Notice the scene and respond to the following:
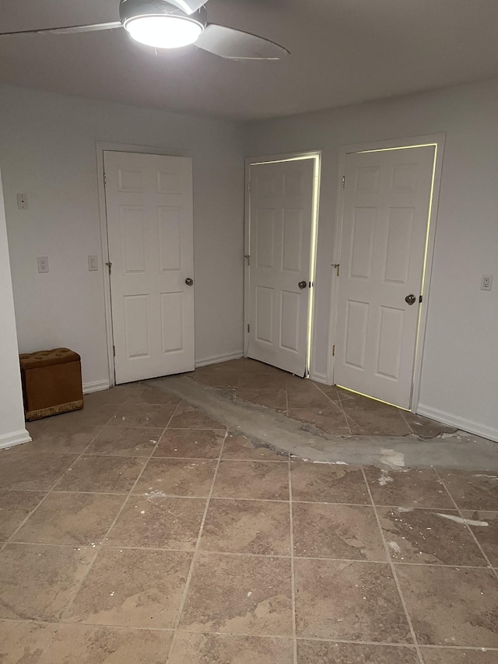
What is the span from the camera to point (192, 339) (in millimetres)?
4641

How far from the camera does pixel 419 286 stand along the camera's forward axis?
11.5 feet

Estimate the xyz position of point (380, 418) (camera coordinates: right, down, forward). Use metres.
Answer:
(0.98, 0.65, 3.61)

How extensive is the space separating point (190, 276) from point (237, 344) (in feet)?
3.22

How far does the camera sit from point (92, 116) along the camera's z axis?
3732mm

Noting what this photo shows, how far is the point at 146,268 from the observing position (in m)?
4.23

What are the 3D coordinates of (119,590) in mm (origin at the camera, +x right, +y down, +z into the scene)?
(-531, 1059, 1978)

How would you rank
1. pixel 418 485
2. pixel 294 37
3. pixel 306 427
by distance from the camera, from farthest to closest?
pixel 306 427
pixel 418 485
pixel 294 37

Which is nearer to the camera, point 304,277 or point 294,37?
point 294,37

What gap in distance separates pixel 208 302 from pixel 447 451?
257 cm

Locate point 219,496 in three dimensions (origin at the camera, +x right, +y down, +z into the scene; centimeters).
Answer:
(-16, 90, 263)

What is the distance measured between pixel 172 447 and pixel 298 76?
2456 mm

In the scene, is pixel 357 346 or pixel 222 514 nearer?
pixel 222 514

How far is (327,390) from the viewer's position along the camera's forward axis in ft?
13.8

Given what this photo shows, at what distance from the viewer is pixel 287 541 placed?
7.47 ft

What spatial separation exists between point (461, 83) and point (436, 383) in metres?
2.00

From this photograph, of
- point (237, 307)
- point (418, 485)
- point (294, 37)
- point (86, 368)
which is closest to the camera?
point (294, 37)

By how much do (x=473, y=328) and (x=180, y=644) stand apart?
102 inches

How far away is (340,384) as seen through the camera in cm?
426

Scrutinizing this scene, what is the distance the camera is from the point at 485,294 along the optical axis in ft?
10.4

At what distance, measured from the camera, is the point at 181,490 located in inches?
106

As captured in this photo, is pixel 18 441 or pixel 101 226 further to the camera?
pixel 101 226

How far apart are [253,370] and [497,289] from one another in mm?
2350
